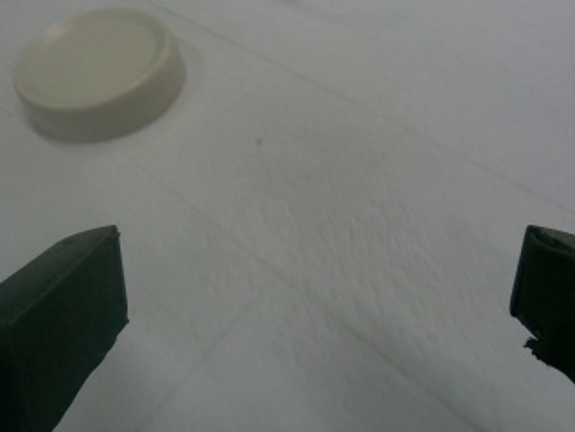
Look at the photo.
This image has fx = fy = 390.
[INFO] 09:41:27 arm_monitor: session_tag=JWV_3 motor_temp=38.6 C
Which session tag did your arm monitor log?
JWV_3
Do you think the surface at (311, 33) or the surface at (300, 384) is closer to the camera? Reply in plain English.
Comparing how far the surface at (311, 33) and the surface at (300, 384) are from the camera, the nearer is the surface at (300, 384).
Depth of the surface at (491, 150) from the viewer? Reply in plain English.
The surface at (491, 150) is at a depth of 17.8 cm.
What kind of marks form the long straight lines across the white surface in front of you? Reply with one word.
Creases
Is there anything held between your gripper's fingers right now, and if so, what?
No, nothing is held
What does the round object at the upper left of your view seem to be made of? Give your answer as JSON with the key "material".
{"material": "plastic"}
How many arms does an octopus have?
Eight arms
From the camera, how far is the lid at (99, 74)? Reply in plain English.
Looking through the camera, the lid at (99, 74) is about 19.0 cm away.
